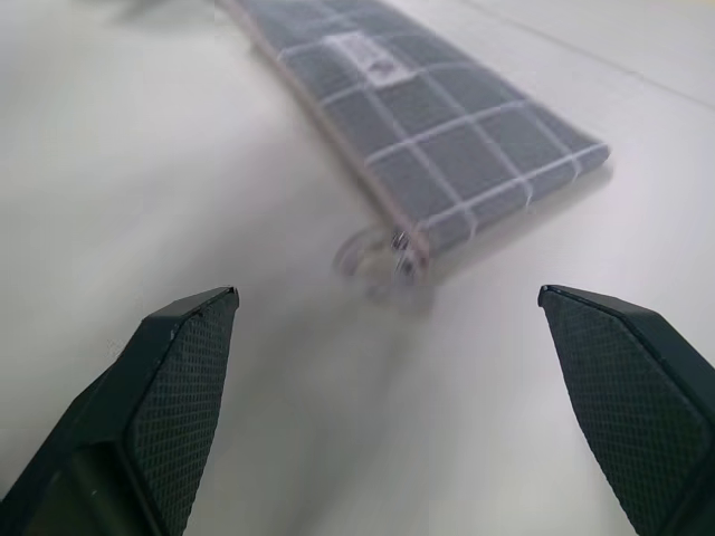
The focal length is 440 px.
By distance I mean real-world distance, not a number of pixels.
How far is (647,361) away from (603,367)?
12 millimetres

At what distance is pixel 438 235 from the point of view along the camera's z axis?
0.17m

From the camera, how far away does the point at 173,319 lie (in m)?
0.07

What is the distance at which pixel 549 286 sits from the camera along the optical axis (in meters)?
0.10

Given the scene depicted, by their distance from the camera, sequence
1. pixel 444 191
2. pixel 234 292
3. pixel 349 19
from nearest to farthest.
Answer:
pixel 234 292 → pixel 444 191 → pixel 349 19

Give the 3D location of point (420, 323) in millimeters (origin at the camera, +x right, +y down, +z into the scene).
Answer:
(26, 21, 166)

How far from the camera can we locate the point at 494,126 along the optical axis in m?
0.21

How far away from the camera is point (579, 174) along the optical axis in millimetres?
207

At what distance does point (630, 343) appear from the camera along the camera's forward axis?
70 mm

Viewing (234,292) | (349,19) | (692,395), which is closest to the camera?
(692,395)

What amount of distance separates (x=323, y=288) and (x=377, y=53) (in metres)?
0.14

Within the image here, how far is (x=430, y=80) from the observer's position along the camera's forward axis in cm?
22.5

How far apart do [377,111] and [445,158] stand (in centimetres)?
4.2

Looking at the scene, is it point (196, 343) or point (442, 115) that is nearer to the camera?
point (196, 343)

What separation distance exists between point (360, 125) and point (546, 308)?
13.0cm

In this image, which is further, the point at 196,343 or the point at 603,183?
the point at 603,183

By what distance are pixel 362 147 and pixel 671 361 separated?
0.15m

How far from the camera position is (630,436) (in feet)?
0.23

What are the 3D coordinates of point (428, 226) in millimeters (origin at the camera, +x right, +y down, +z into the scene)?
(29, -16, 167)

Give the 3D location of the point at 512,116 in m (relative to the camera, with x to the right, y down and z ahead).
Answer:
(0.079, -0.075, 0.216)

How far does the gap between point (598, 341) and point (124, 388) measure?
0.08 m

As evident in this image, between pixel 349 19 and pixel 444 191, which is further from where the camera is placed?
pixel 349 19

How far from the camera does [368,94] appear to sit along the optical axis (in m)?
0.21
